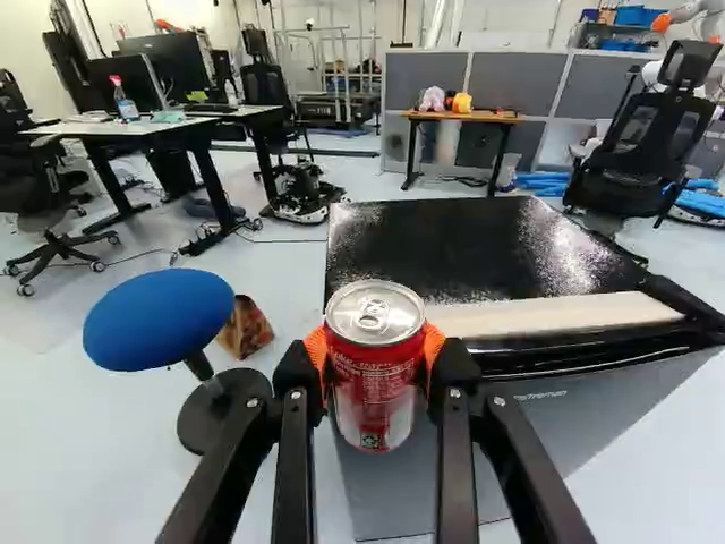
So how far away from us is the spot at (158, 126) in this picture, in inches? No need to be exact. The z-distance from the camera to the spot at (158, 126) is 58 in.
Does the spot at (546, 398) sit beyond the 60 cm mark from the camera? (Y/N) N
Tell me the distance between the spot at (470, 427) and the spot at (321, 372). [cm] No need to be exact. The spot at (321, 372) lies at a distance from the spot at (470, 427) of about 8 cm.
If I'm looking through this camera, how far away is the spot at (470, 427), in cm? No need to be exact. In camera coordinates, the spot at (470, 427) has a depth of 11 cm.
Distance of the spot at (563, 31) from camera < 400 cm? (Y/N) N
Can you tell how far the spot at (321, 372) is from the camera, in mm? The estimated depth of the spot at (321, 372) from the camera is 145 mm.
